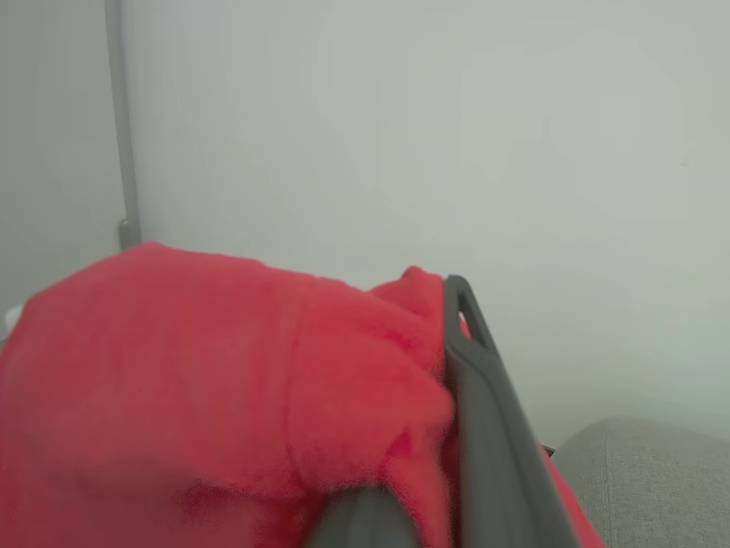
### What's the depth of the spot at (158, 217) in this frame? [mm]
935 mm

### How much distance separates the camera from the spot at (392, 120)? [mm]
629 mm

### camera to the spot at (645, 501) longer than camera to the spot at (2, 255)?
nope

